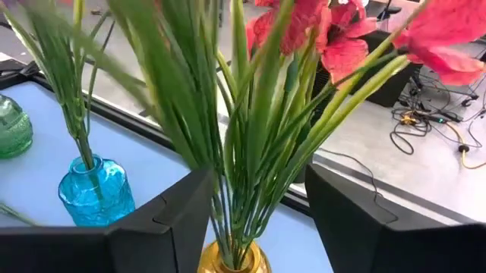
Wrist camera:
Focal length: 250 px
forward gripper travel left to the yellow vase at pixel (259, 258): 3 centimeters
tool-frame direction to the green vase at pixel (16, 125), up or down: Down
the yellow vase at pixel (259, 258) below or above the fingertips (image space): Below
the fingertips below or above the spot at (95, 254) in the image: Above
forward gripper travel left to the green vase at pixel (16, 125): 23 centimeters
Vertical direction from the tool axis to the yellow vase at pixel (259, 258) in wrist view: Down
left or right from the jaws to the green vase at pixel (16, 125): Left
